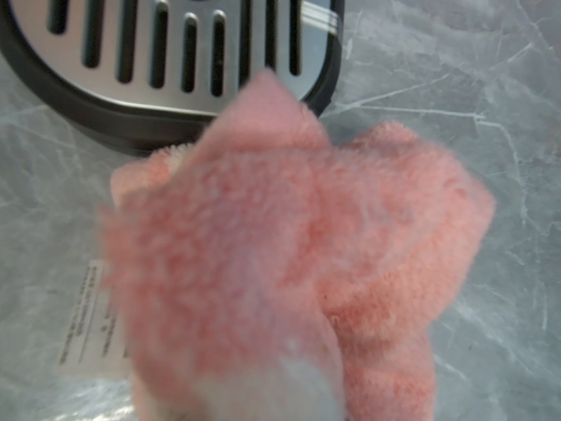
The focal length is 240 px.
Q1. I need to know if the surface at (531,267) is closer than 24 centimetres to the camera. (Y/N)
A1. Y

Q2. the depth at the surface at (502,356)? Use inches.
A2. roughly 5.3 inches

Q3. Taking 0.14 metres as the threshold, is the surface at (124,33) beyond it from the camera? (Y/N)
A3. N

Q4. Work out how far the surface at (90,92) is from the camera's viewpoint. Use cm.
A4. roughly 7.7 centimetres

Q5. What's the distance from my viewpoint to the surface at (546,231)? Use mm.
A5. roughly 153 millimetres

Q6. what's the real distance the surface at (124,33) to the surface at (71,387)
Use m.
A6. roughly 0.119 metres

